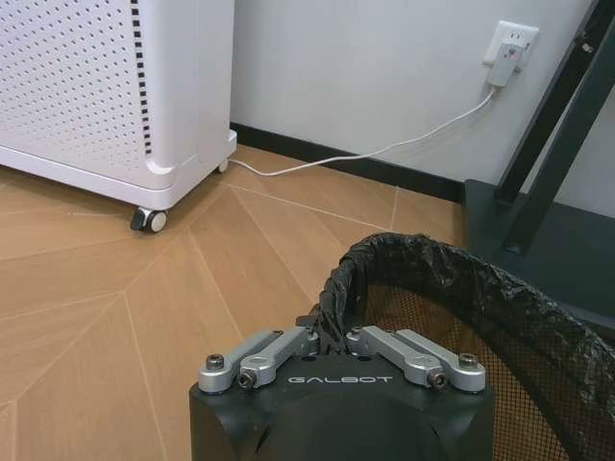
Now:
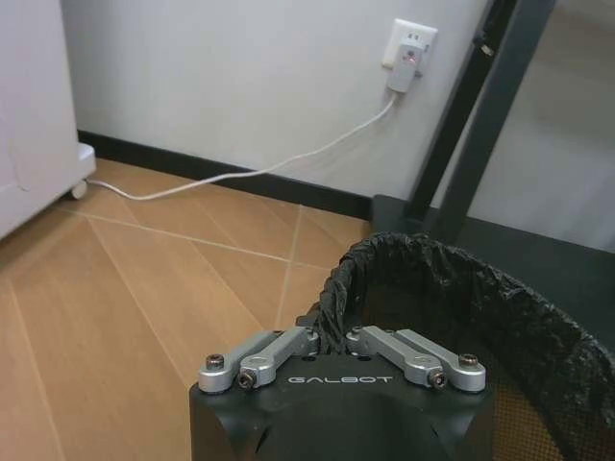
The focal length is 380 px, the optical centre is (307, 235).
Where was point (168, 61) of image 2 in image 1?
[296, 62]
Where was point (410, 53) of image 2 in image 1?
[511, 51]
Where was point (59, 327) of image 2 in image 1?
[224, 260]
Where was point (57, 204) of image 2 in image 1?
[210, 176]
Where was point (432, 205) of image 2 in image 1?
[522, 190]
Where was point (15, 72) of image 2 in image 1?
[207, 74]
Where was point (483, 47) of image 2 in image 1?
[584, 45]
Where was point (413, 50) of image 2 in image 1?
[514, 48]
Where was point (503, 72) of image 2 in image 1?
[599, 67]
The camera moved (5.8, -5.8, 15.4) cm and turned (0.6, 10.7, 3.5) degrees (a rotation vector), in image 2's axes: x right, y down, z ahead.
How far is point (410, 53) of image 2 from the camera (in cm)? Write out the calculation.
Same point in image 1: (511, 51)
Lens distortion: small
With the camera's turn undone = (511, 51) rotated by (-0.6, -10.7, -3.5) degrees = (416, 60)
Shift in y = 60 - 53 = 7 px, too small to triangulate
Depth by eye ≈ 70.9 cm
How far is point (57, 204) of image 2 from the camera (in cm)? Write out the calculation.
Same point in image 1: (210, 176)
Lens distortion: small
With the camera's turn undone = (210, 176) rotated by (-0.6, -10.7, -3.5) degrees = (126, 185)
Shift in x = 126 - 57 = 69 px
Pixels from centre = 126 - 307 = -181 px
Depth = (focal length * move right - pixels from centre * move ahead) / shift = (380 * 5.8 - (-181) * 15.4) / 69 = (2204 - (-2787.4)) / 69 = 4991.4 / 69 = 72.3 cm
